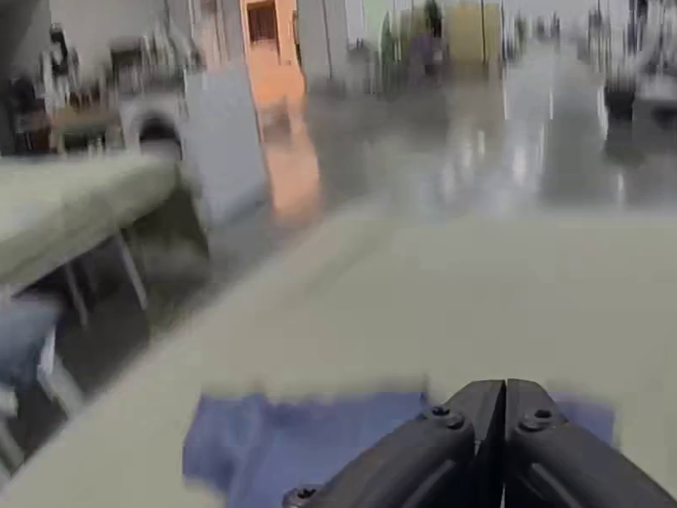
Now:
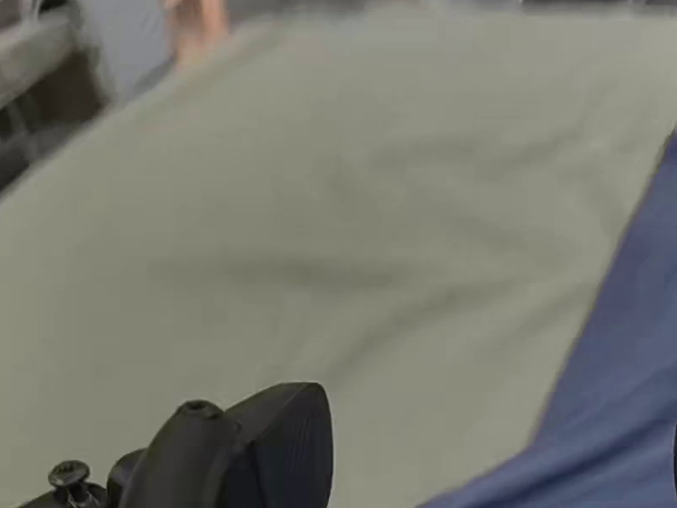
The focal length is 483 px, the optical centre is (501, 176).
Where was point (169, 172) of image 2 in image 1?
[314, 392]
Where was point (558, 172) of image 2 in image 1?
[656, 427]
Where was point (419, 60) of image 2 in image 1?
[528, 284]
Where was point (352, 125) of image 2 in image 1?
[478, 364]
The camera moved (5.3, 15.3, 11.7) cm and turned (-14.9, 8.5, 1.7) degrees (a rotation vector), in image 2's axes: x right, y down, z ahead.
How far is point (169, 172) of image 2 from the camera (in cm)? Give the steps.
Same point in image 1: (314, 392)
Lens distortion: too large to triangulate
Depth: about 48.7 cm
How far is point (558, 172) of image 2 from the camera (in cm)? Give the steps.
Same point in image 1: (656, 427)
Lens distortion: too large to triangulate
Depth: about 46.9 cm
